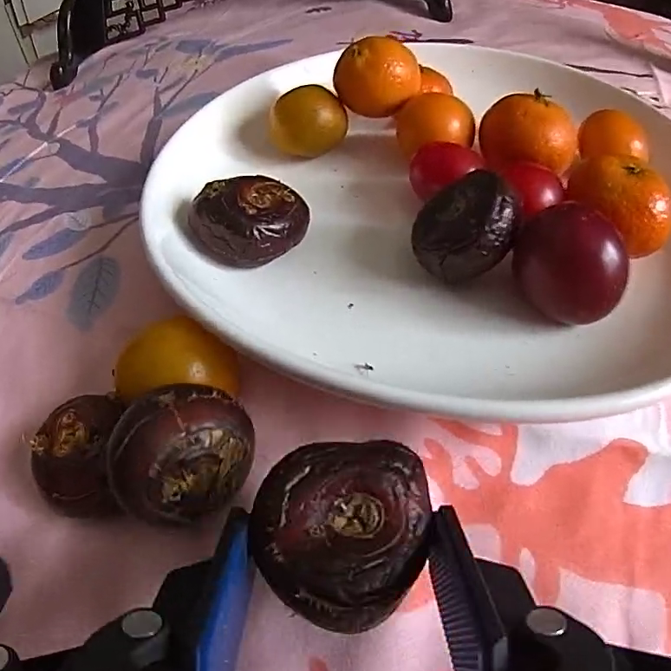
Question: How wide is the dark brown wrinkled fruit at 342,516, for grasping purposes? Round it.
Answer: 4 cm

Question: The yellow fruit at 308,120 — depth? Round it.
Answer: 22 cm

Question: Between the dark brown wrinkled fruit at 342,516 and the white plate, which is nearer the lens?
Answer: The dark brown wrinkled fruit

